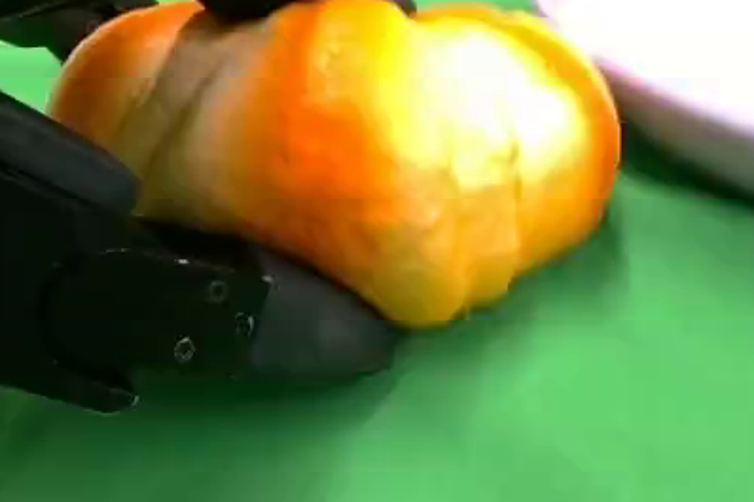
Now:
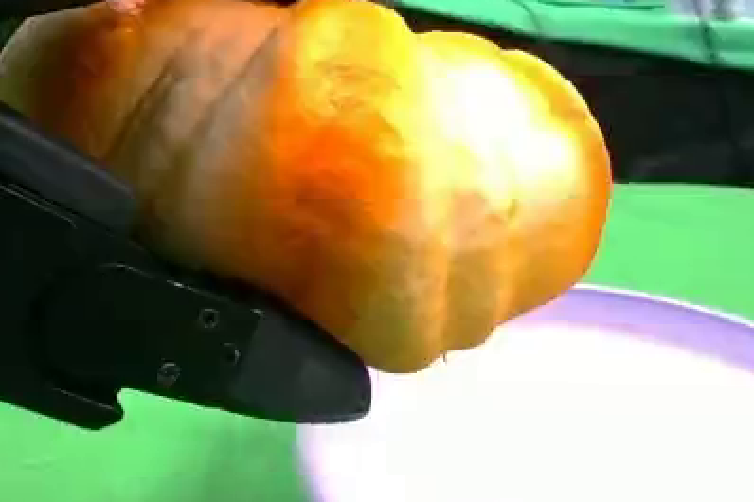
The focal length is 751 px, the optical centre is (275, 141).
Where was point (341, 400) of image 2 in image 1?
on the gripper
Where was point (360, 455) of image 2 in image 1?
[583, 30]
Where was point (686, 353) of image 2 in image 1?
out of view
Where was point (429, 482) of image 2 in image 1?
[659, 57]
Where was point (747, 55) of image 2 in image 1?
out of view
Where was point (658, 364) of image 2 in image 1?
out of view
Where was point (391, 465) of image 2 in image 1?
[615, 43]
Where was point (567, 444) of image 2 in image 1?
out of view
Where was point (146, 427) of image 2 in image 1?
hidden
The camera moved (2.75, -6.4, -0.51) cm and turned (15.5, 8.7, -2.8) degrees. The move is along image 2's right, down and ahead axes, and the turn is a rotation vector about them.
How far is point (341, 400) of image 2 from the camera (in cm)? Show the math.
Match in image 1: it moves with the camera, so can't triangulate
Estimated depth ≈ 10.7 cm
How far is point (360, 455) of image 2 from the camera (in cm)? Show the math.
Match in image 1: (583, 30)
Lens distortion: small
Without the rotation = (583, 30) rotated by (-15.5, -8.7, 2.8) degrees = (456, 247)
Parallax in y = 247 − 455 = -208 px
Pixels from centre = 247 − 141 = 106 px
Depth = (focal length × move down − pixels from centre × move ahead) ÷ parallax = (751 × (-6.4) − 106 × (-0.51)) ÷ (-208) = (-4806.4 − (-54.06)) ÷ (-208) = -4752.34 ÷ (-208) = 22.8 cm
